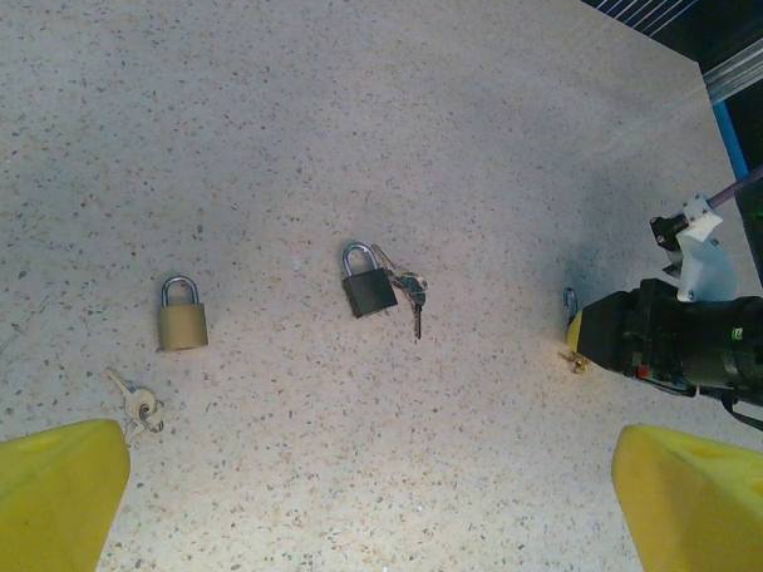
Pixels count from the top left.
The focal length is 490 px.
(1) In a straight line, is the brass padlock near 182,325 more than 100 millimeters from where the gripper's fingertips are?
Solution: Yes.
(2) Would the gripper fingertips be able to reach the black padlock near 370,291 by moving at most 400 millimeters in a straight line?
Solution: Yes.
